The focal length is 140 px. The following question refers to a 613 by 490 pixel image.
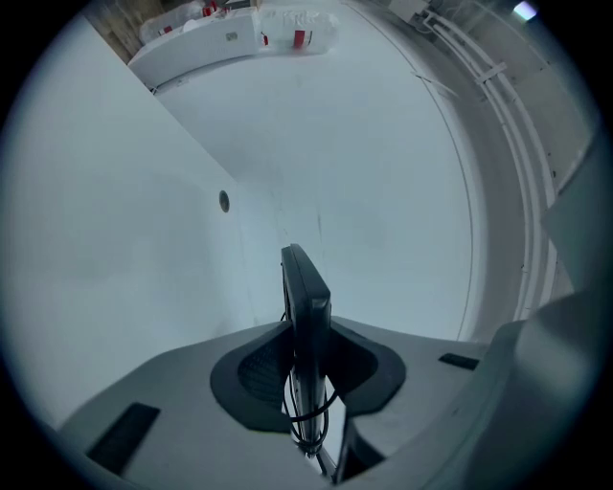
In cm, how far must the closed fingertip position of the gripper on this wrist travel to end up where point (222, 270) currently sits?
35.7

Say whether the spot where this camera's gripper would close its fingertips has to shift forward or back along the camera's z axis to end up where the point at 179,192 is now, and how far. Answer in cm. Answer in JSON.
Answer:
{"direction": "forward", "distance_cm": 10.8}

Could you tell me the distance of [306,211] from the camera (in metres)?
0.554

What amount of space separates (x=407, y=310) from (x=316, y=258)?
58.3 cm

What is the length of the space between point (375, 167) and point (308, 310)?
0.721 metres

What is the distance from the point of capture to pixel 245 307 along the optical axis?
1.584ft

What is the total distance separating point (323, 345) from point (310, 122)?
0.773m

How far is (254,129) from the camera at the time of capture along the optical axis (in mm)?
507

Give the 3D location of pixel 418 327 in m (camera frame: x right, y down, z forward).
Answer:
(0.657, 0.488, 0.662)

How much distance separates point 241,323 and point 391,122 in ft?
3.871

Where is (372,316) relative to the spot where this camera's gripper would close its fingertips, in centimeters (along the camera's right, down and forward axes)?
(30.2, 28.4, 50.5)

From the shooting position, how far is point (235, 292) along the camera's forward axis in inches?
16.63

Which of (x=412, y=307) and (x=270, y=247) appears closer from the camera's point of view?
(x=270, y=247)

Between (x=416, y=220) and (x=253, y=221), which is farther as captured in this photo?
(x=416, y=220)

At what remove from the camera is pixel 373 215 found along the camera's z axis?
59.0cm

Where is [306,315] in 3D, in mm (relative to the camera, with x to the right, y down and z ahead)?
(0, 37, 72)

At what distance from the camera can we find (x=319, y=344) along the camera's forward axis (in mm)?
76

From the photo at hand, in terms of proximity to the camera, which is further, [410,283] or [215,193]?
[410,283]

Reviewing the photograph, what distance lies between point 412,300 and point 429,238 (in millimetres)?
345

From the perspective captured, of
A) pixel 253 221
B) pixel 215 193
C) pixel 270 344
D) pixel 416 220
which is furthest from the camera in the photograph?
pixel 416 220

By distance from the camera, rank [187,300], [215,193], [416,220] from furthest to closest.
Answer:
[416,220]
[215,193]
[187,300]

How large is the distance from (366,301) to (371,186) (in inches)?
20.54

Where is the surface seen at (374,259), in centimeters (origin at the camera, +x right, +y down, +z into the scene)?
(30.0, 6.3, 60.1)

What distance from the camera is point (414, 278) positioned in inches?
25.03

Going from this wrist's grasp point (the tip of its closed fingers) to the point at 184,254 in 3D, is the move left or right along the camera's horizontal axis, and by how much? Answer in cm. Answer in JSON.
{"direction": "left", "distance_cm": 24.3}

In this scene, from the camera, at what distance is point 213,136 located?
1.559 ft

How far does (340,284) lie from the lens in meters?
0.586
